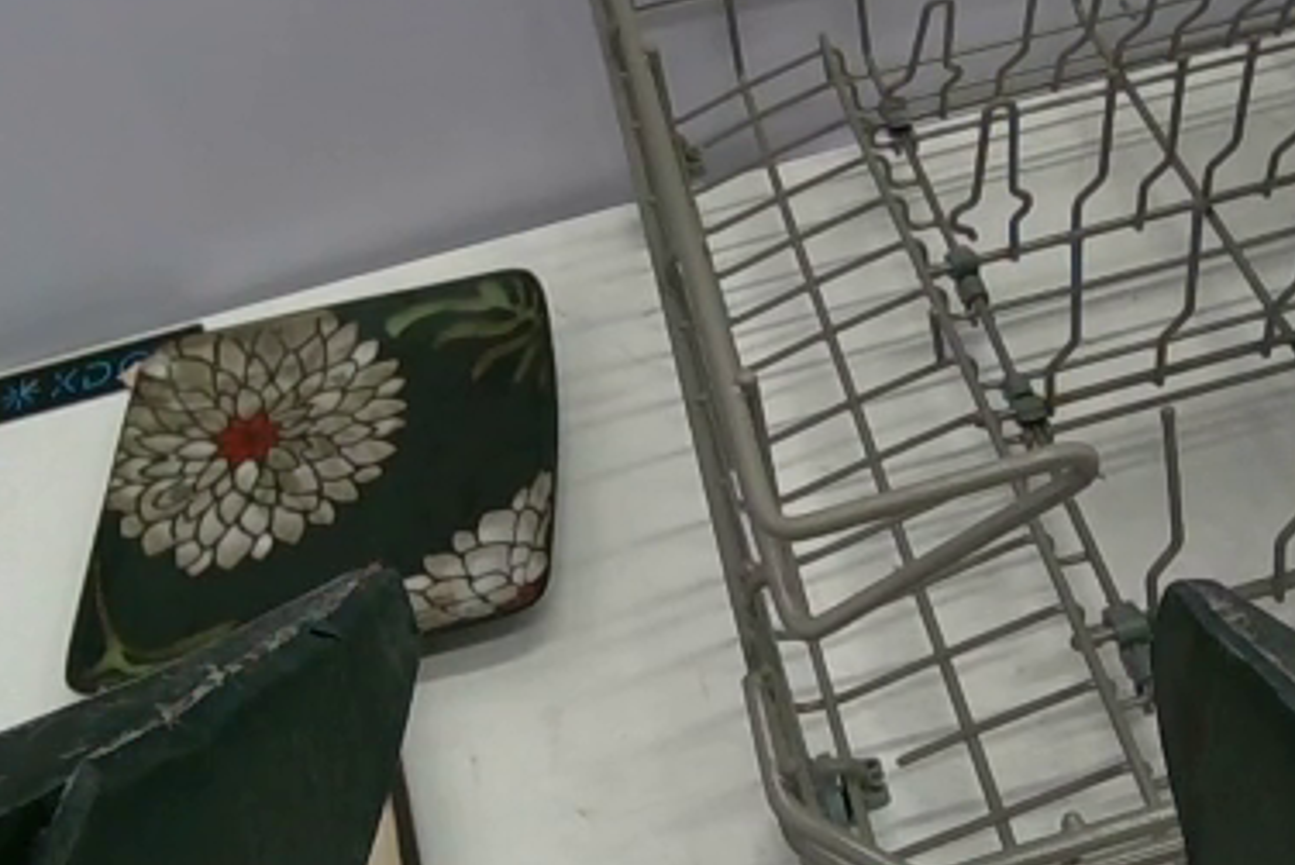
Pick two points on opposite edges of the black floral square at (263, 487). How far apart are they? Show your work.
True span ~ 19.4 cm
Endpoints: (103, 514), (555, 438)
Span in the image = sqrt((555 - 103)**2 + (514 - 438)**2) = 458 px
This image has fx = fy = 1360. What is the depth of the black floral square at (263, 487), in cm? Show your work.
Depth = focal length * true span / span in the image = 1360 * 19.4 / 458 = 57.6 cm
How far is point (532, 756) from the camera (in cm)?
48.8
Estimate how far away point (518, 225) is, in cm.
67.6
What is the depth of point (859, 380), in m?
0.56
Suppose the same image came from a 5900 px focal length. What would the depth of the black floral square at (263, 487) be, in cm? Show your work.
Depth = focal length * true span / span in the image = 5900 * 19.4 / 458 = 249.9 cm
